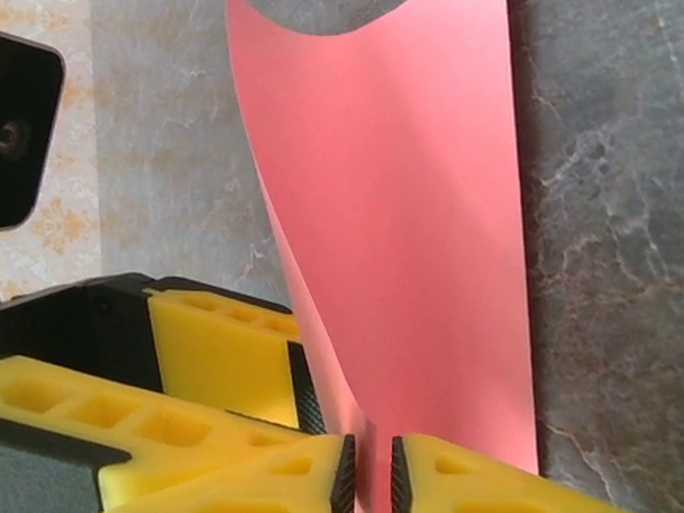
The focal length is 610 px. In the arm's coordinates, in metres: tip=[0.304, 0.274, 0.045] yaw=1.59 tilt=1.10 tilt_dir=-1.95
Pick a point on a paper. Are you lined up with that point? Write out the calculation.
Paper: pixel (383, 125)
Going straight down, the gripper lands at: (505, 426)
Offset right in the picture ≈ -0.033 m
Offset up in the picture ≈ 0.054 m
Picture right, in the arm's axes = (cos(yaw), sin(yaw)) = (cos(1.59), sin(1.59)) = (-0.019, 1.000)
Picture up, in the arm's axes = (-sin(yaw), cos(yaw)) = (-1.000, -0.019)
Move = offset right × picture right + offset up × picture up = -0.033 × (-0.019, 1.000) + 0.054 × (-1.000, -0.019) = (-0.053, -0.034) m
New position = tip + move = (0.304, 0.274) + (-0.053, -0.034) = (0.251, 0.240) m
Length of the move = √((-0.053)² + (-0.034)²) = 0.063 m
Lined up (within 0.02 m)? 0.063 ≥ 0.02, so no
